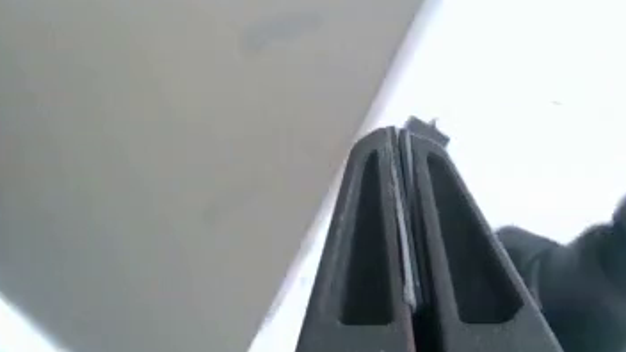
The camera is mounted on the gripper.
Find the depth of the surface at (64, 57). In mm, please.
That's 411 millimetres.

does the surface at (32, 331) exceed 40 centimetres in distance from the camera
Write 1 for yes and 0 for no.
1

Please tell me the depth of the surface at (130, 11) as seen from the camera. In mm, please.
Around 363 millimetres.

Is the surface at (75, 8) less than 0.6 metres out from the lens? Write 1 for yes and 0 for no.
1

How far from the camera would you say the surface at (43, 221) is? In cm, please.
The camera is 56.4 centimetres from the surface at (43, 221).

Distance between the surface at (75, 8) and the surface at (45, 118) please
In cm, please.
Around 11.9 centimetres.

